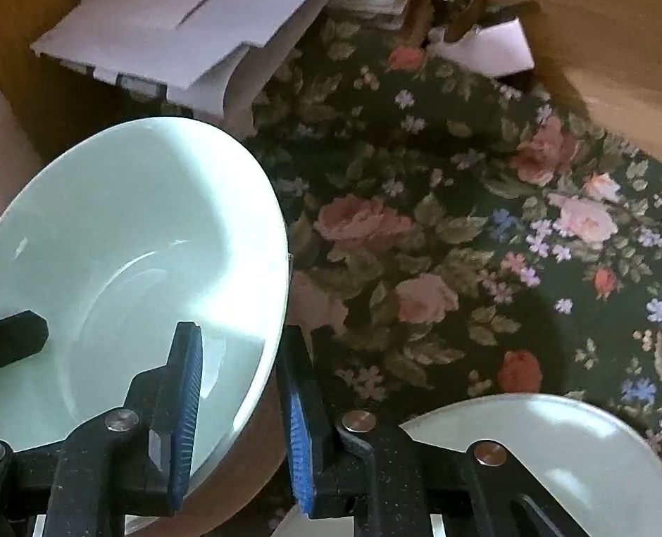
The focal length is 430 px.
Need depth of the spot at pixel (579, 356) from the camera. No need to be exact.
21cm.
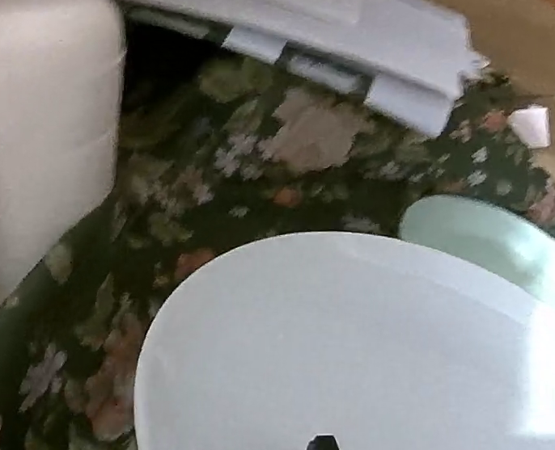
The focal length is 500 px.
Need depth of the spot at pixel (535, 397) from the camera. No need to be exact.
16cm.
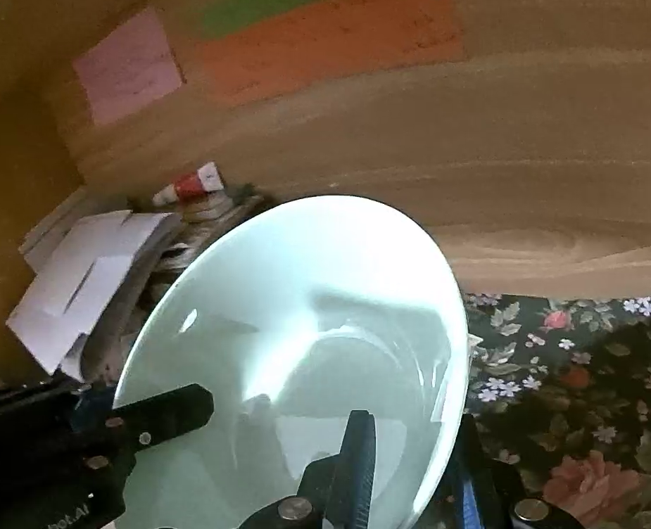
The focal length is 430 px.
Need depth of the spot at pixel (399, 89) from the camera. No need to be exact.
29cm.
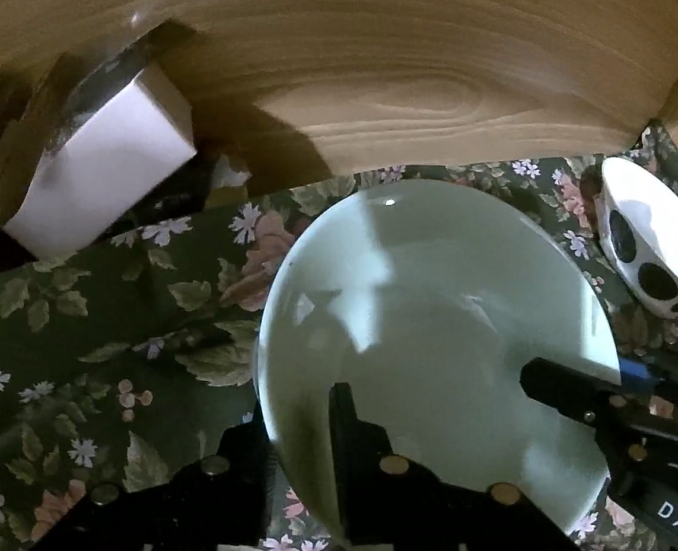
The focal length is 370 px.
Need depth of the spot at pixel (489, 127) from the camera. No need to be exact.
23cm.
